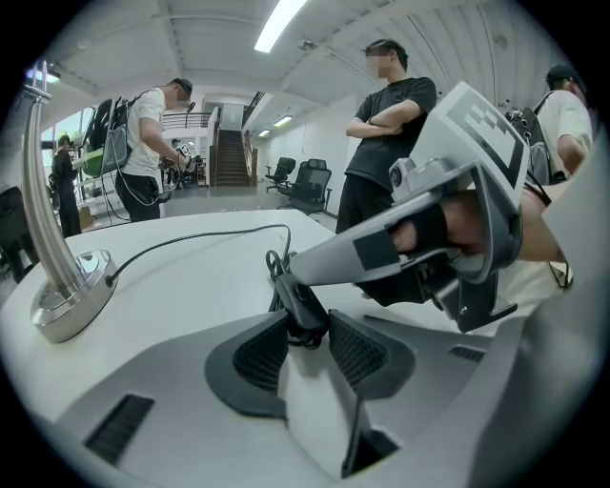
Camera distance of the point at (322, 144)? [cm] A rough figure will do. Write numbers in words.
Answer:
two hundred ninety-eight centimetres
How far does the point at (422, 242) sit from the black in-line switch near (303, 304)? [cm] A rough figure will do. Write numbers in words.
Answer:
nine centimetres
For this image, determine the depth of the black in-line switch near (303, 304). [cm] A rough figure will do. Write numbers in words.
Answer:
ten centimetres
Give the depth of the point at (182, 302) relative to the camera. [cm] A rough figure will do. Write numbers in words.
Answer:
twelve centimetres
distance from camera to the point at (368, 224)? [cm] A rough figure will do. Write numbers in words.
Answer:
eight centimetres
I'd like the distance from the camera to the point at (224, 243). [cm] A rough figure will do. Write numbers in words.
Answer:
twenty-three centimetres
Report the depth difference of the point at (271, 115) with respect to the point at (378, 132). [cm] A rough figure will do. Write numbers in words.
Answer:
two hundred ninety centimetres
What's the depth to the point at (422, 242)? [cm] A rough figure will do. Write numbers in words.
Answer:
seven centimetres
